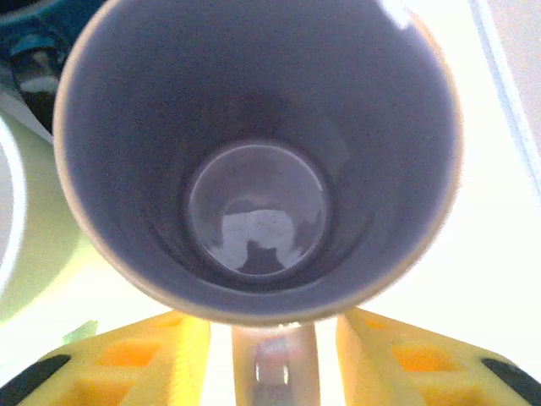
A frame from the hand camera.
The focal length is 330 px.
Operator: closer one? the spot at (489,90) / the spot at (13,18)
Robot: The spot at (13,18)
Operator: The mug at pixel (258,169) is it farther from camera than the spot at (236,81)?
Robot: Yes
Operator: For the log: distance between the mug at pixel (258,169) and the spot at (416,29) (cm)?
Robot: Around 8.6 cm
Operator: Is the spot at (416,29) in excess of 5 cm from the lens?
Robot: Yes
Operator: Compute the depth of the spot at (467,271) in camera coordinates. Use cm.
Robot: Around 17.6 cm
Operator: please estimate depth for the spot at (133,161)
Use cm.
Robot: Around 9.2 cm
Operator: Roughly how far is the spot at (489,90) from the spot at (467,271) in the actual scene (cm)?
Robot: Around 11.3 cm
